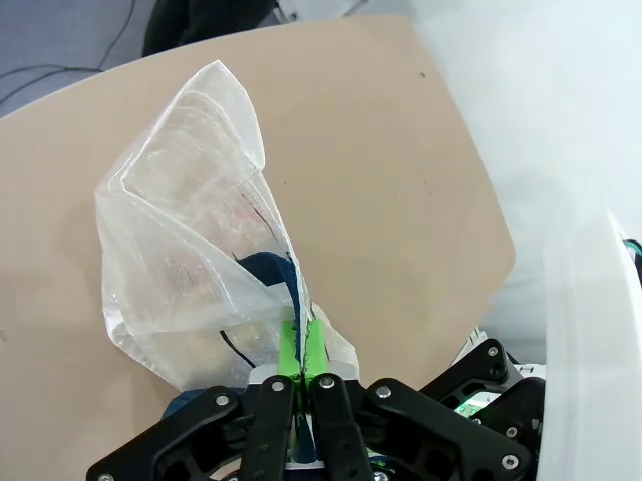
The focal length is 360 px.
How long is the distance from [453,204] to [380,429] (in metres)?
0.58

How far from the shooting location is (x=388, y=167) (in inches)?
20.67

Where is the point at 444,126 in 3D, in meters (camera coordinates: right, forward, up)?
(0.234, 0.635, 0.224)

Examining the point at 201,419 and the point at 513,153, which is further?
the point at 513,153

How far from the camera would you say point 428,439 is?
0.09 metres

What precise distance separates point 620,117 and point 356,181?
1.00 metres

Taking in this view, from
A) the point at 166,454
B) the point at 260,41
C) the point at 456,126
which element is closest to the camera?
the point at 166,454

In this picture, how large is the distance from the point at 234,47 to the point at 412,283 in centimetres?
41.0

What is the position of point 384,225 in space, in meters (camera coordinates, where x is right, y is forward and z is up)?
(0.090, 0.506, 0.027)

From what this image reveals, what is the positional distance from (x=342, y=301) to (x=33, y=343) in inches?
13.85

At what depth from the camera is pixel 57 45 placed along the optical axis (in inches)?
37.94

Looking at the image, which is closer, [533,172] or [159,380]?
[159,380]

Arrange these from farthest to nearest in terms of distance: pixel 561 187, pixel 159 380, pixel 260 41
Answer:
pixel 561 187, pixel 260 41, pixel 159 380

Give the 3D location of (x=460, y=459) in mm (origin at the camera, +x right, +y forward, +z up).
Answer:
(33, 71, -51)

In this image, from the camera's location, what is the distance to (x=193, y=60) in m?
0.37

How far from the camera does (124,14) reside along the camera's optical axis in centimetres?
112.7

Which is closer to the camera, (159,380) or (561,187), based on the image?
(159,380)

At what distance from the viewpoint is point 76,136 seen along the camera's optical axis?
0.29 meters

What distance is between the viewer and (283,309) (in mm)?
167

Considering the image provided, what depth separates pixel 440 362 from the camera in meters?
0.55

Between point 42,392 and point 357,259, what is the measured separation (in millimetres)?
396

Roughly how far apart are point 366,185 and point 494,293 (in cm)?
38.0

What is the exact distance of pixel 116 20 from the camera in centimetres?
110.7
